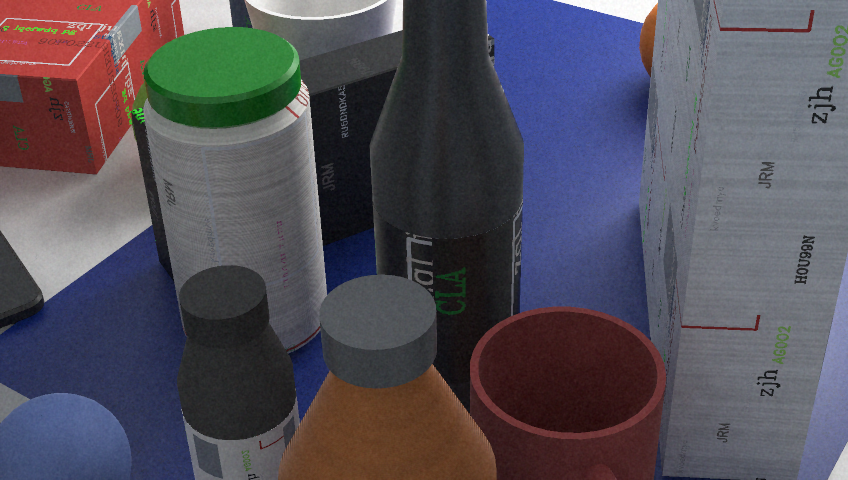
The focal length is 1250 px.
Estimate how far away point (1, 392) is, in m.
0.529
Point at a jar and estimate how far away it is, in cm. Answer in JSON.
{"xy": [239, 167], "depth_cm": 52.0}
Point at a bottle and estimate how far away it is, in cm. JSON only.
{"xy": [234, 378], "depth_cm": 43.5}
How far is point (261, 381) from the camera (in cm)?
44.0
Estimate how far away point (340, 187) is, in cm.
64.9
